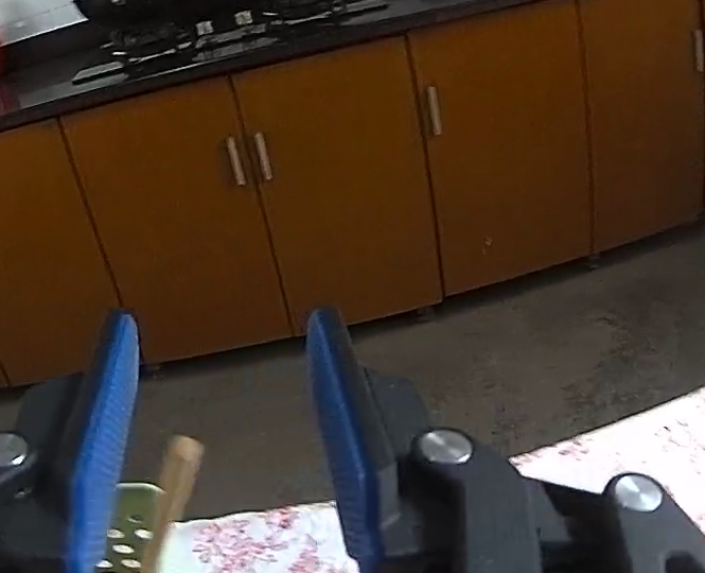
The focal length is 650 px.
Find how much deeper the spot at pixel (640, 283) is than the spot at pixel (303, 14) in this image. I need it in meters. Subtracting the depth of the spot at pixel (303, 14) from that of the spot at pixel (640, 283) gives 0.22 meters.
ok so the spot at pixel (71, 191) and the spot at pixel (385, 333), which one is further away from the camera in this shot Ranking the spot at pixel (71, 191) and the spot at pixel (385, 333) by depth, the farther comes out as the spot at pixel (385, 333).
Give me the range from the camera to the spot at pixel (516, 250). I need it in meters. The camera depth at the spot at pixel (516, 250) is 1.59 meters.
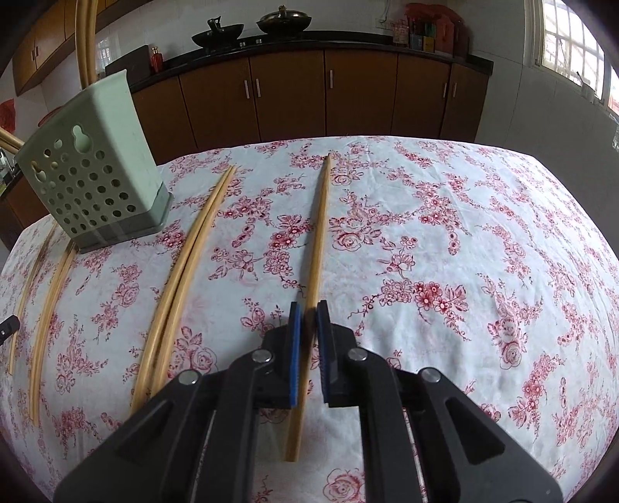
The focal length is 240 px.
Find how much deeper the spot at pixel (194, 180) is than the spot at pixel (379, 326) in this image. I need it in meters. Subtracting the depth of the spot at pixel (379, 326) from that of the spot at pixel (194, 180) gives 0.11 meters.
ok so the spot at pixel (358, 110) and the spot at pixel (233, 328), which one is further away from the camera in this shot Ranking the spot at pixel (358, 110) and the spot at pixel (233, 328) by depth, the farther comes out as the spot at pixel (358, 110).
Give me the range from the camera to the spot at pixel (410, 187). I need it in meters. The camera depth at the spot at pixel (410, 187) is 0.21 meters.
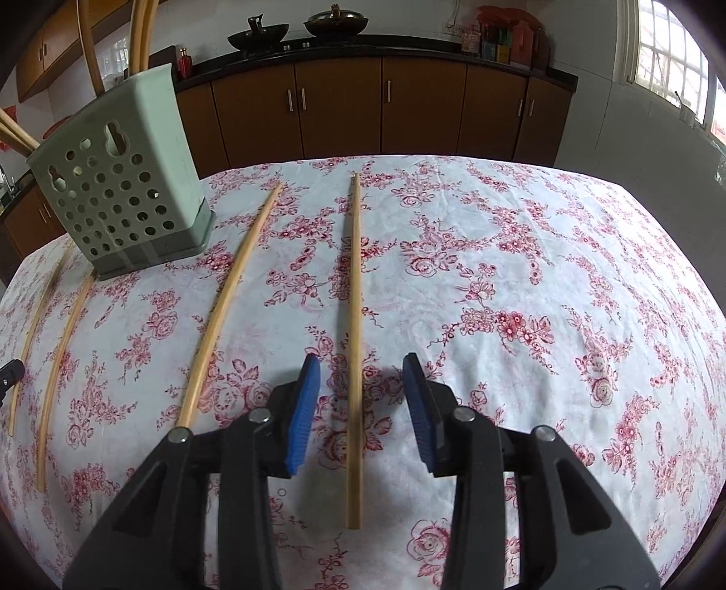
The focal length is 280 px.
ok so the spot at pixel (479, 443) and the spot at pixel (491, 120), which one is further away from the camera in this shot Ranking the spot at pixel (479, 443) and the spot at pixel (491, 120) by depth, the farther comes out as the spot at pixel (491, 120).
Give me the range from the camera to the spot at pixel (527, 182). I need it in meters. The camera depth at the spot at pixel (527, 182) is 0.27 meters.
